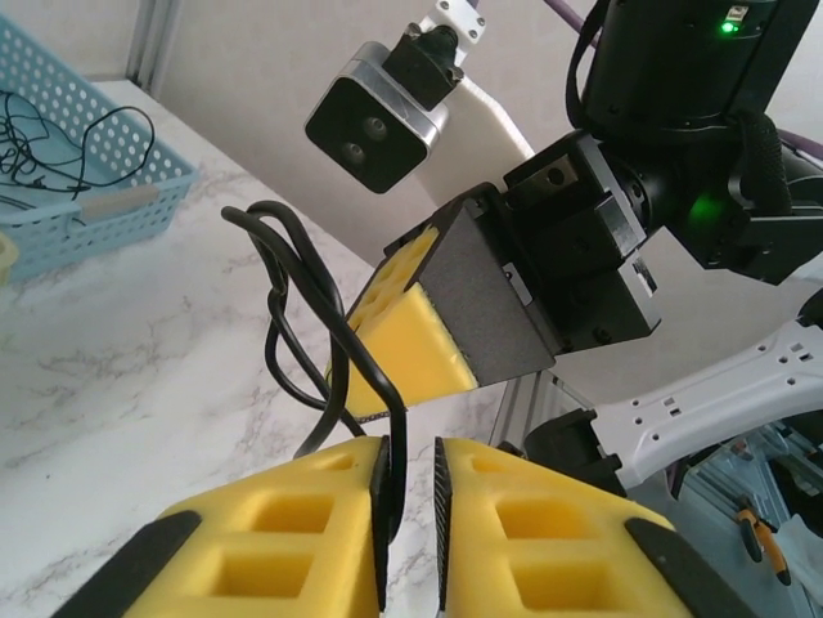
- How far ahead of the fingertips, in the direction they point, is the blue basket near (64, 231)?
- 314 mm
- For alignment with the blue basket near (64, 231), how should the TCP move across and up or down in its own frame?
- left 291 mm, then down 72 mm
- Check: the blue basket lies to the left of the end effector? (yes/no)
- yes
